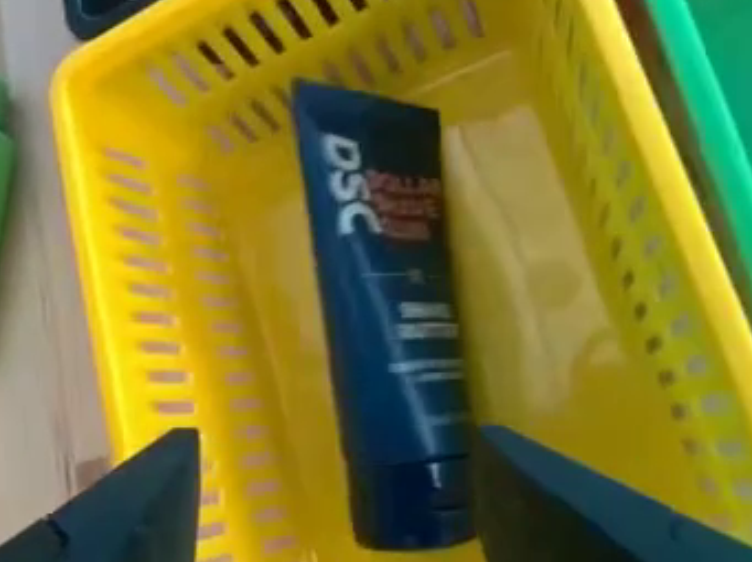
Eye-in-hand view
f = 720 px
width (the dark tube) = 2.9 cm
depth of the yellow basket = 17.1 cm
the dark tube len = 10.1 cm
